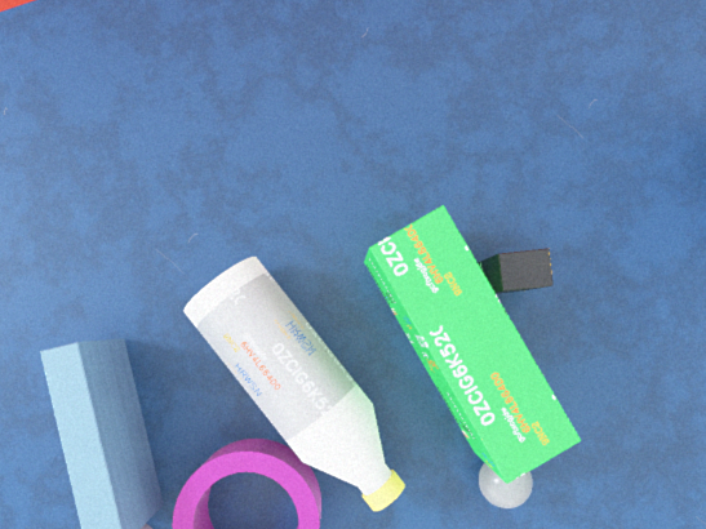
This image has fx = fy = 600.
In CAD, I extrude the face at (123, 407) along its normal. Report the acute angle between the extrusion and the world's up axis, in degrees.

About 90 degrees.

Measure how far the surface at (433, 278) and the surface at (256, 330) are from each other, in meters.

About 0.126 meters.

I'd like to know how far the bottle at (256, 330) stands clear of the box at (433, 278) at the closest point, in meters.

About 0.050 meters.

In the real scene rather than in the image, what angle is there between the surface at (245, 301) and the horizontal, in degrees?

About 18 degrees.

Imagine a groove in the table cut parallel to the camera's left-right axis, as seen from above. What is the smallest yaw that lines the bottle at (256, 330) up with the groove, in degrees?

About 51 degrees.

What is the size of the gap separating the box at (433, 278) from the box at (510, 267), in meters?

About 0.011 meters.

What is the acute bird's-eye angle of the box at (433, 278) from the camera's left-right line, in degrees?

About 60 degrees.

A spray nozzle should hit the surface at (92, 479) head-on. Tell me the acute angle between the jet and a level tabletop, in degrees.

About 90 degrees.

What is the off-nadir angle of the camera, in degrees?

About 6 degrees.

